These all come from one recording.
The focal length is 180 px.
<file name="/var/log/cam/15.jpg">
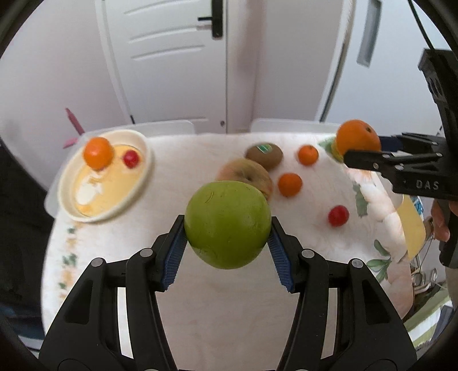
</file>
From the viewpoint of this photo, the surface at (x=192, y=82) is 103.7 cm away.
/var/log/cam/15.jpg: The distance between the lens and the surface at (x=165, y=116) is 124.4 cm.
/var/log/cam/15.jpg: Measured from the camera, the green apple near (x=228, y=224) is 8.6 cm away.
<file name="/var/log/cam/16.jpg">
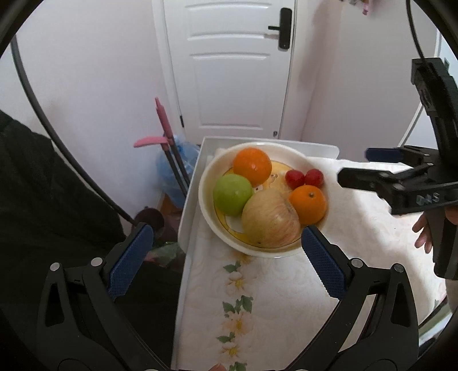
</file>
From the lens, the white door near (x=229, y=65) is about 93.5 cm away.
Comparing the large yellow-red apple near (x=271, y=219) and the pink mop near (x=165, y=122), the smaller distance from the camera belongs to the large yellow-red apple.
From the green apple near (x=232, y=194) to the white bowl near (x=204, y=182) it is 5.2 cm.
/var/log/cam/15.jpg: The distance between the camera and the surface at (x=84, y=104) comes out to 69.0 cm.
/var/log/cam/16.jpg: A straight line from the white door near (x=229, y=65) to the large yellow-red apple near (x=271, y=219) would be 104.7 cm long.
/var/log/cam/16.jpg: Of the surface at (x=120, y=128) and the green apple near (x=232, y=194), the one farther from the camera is the surface at (x=120, y=128).
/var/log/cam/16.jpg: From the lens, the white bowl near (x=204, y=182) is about 25.0 cm away.
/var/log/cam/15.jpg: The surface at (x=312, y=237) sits 21.6 cm from the camera.
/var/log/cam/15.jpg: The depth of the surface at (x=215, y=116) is 127.9 cm.
